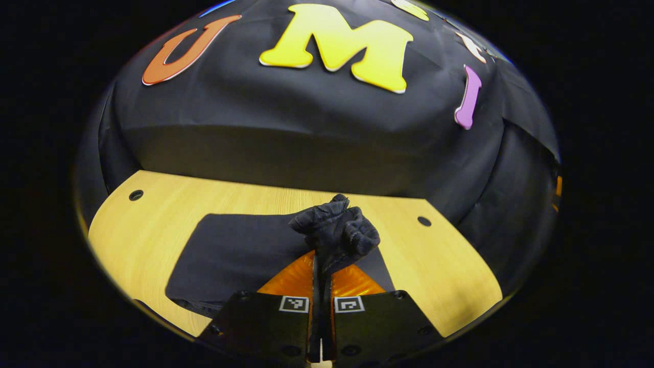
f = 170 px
Estimate depth: point x=264, y=159. Report lengths in centimetres.
Answer: 37.1 cm
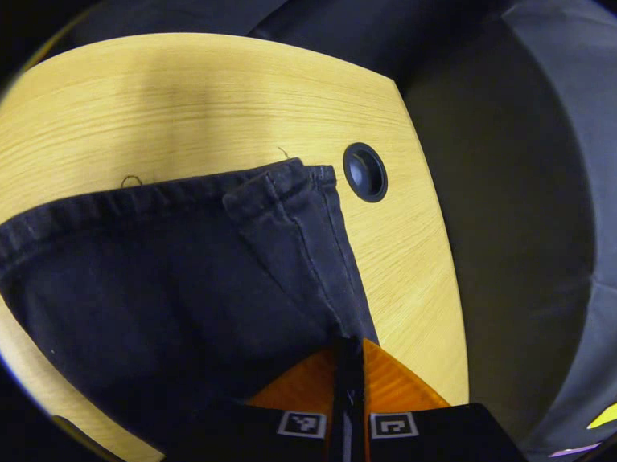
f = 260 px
Estimate depth: point x=395, y=389. Report lengths in centimetres.
Answer: 7.8 cm
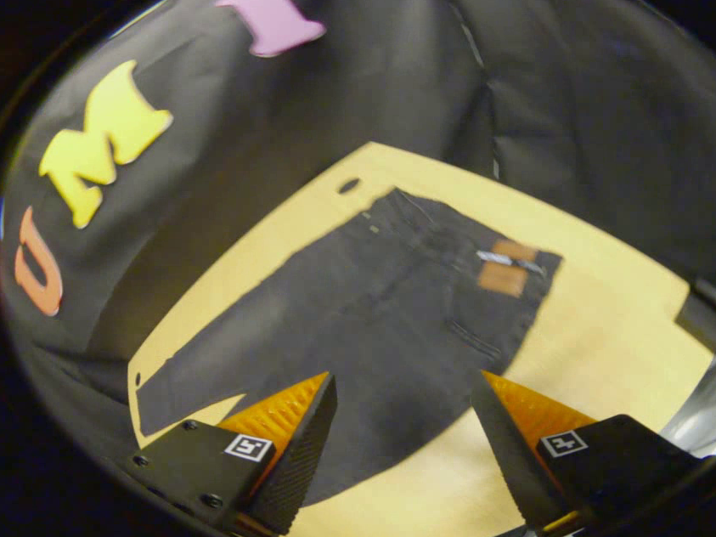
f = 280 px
Estimate depth: the wooden table at x=611, y=336. Report lengths in centimetres.
Answer: 16.5 cm
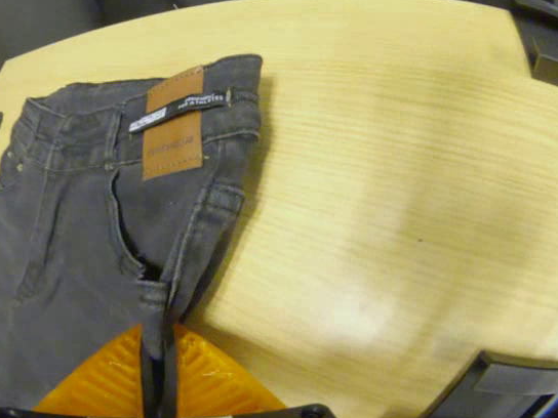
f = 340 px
Estimate depth: the table at x=422, y=174. Report lengths in centimetres.
Answer: 13.8 cm
